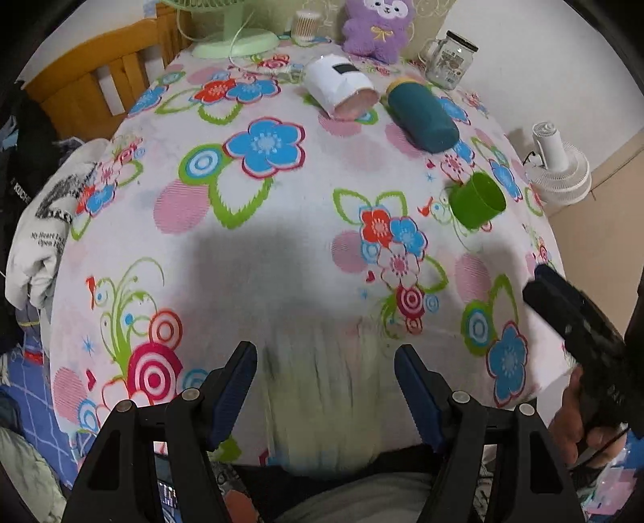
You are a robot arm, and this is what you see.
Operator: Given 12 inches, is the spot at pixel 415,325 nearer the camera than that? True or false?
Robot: True.
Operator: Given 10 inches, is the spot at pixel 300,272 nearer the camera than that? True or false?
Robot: True.
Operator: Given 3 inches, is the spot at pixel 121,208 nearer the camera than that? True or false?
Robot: False.
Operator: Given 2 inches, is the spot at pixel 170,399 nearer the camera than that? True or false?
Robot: False.
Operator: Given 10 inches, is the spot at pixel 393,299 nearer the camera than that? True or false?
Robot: True.
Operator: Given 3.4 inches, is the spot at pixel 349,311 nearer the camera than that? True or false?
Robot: False.
